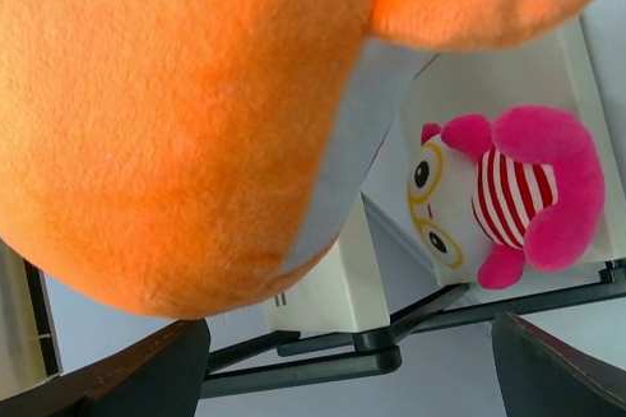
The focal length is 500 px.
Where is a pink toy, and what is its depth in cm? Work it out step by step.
Pixel: (538, 194)
Edge pixels: (499, 117), (549, 271)
Apparent span = √((549 − 499)² + (271 − 117)²) = 162 px
Real span ≈ 10.4 cm
Depth = focal length × real span ÷ apparent span = 500 × 10.4 ÷ 162 = 32.1 cm
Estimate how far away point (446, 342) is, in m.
0.611
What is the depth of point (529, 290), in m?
0.402
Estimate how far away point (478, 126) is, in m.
0.373
